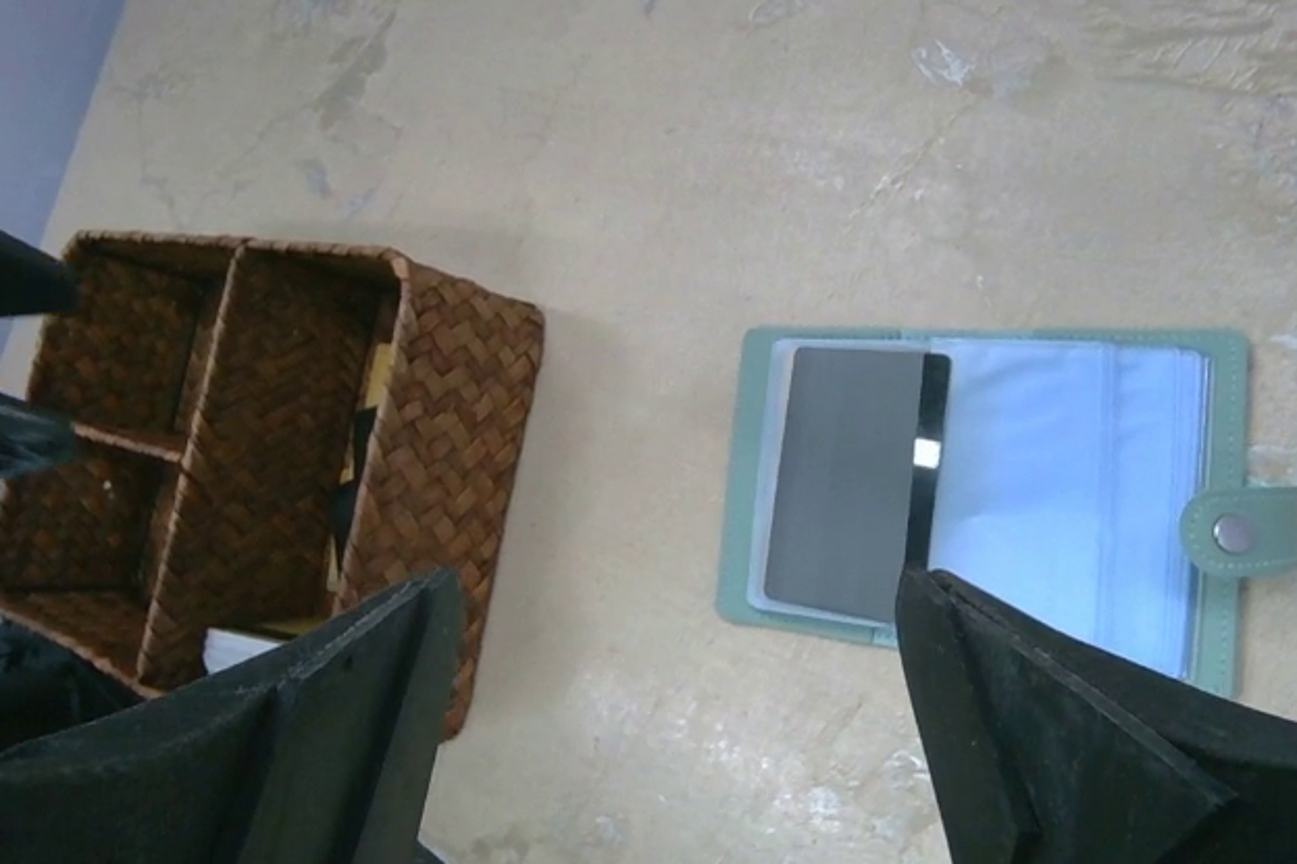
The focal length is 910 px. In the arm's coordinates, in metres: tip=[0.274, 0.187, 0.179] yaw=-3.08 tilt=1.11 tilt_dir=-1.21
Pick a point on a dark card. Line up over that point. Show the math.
Dark card: at (854, 484)
Where the gripper would land: (950, 634)
Error right in the image ~ -0.027 m
Error up in the image ~ 0.050 m
Image right, in the arm's axes = (cos(yaw), sin(yaw)) = (cos(-3.08), sin(-3.08)) = (-0.998, -0.062)
Image up, in the arm's axes = (-sin(yaw), cos(yaw)) = (0.062, -0.998)
Move = error right * image right + error up * image up = -0.027 * (-0.998, -0.062) + 0.050 * (0.062, -0.998) = (0.030, -0.048) m
New position = tip + move = (0.274, 0.187) + (0.030, -0.048) = (0.304, 0.139) m
Length of the move = sqrt(0.030**2 + (-0.048)**2) = 0.057 m
Lined up before moving (within 0.02 m)? 0.057 >= 0.02, so no
